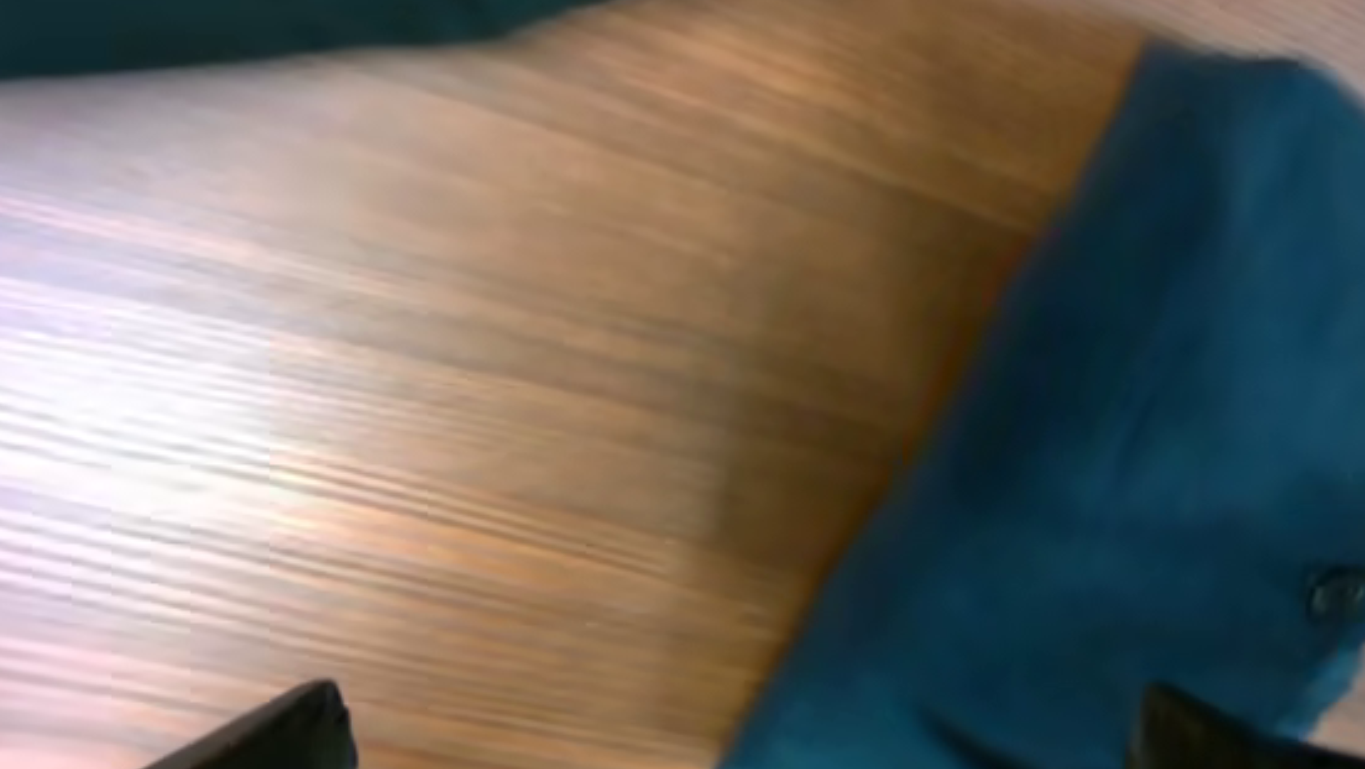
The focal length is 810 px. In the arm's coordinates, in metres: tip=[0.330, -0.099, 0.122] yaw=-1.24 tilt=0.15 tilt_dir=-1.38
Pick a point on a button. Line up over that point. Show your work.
Button: at (1346, 582)
Spot straight below the gripper: (666, 329)
Gap right in the image ≈ 0.250 m
Gap up in the image ≈ -0.110 m
Image right, in the arm's axes = (cos(yaw), sin(yaw)) = (cos(-1.24), sin(-1.24)) = (0.325, -0.946)
Image up, in the arm's axes = (-sin(yaw), cos(yaw)) = (0.946, 0.325)
Move = gap right × image right + gap up × image up = 0.250 × (0.325, -0.946) + (-0.110) × (0.946, 0.325) = (-0.023, -0.272) m
New position = tip + move = (0.330, -0.099) + (-0.023, -0.272) = (0.307, -0.371) m
Length of the move = √((-0.023)² + (-0.272)²) = 0.273 m
Lined up before the move (within 0.02 m)? 0.273 ≥ 0.02, so no
